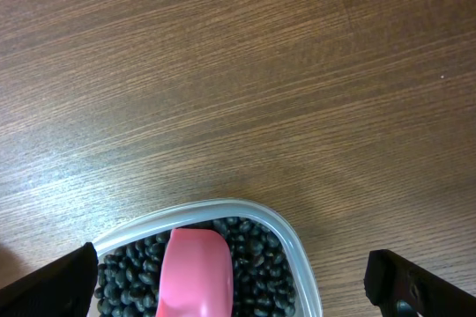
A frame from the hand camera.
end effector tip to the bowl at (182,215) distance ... 0.087 m.
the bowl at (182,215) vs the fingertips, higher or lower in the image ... Higher.
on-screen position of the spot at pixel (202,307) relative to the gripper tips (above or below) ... Below.
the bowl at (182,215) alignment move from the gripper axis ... Left 0.033 m, down 0.034 m.
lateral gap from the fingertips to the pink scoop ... Left 0.023 m.
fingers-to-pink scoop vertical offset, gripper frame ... Down 0.060 m.
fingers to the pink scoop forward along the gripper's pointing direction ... 0.052 m.
